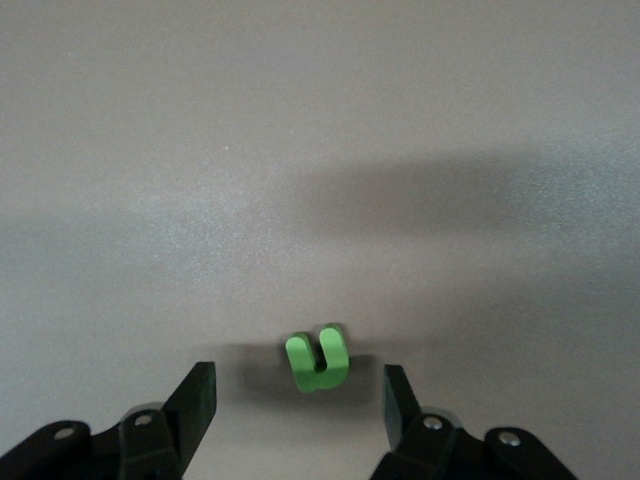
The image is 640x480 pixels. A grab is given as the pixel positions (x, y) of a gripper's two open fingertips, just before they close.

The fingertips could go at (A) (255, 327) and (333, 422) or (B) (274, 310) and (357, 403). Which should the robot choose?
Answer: B

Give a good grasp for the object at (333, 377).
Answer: [[267, 367], [374, 345]]

